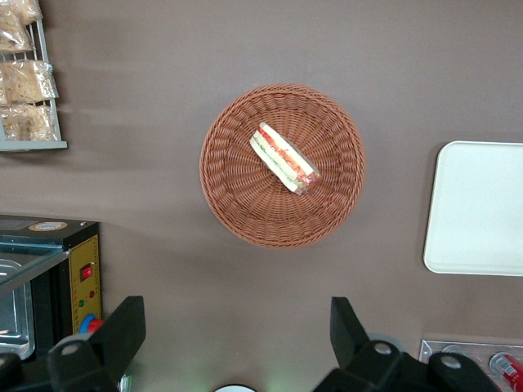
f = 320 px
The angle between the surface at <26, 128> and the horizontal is 19°.
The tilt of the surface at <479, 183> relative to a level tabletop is 1°.
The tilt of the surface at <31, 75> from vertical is 85°.
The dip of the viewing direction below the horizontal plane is 80°.
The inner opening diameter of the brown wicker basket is 275 mm.
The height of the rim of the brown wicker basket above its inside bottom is 48 mm.
